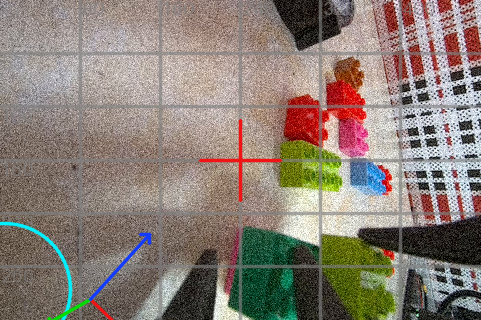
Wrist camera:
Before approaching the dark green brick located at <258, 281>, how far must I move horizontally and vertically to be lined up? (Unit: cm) Move 0.2 centimetres to the right and 0.4 centimetres down to align with the dark green brick located at <258, 281>.
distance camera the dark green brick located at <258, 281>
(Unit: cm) Around 9.2 centimetres.
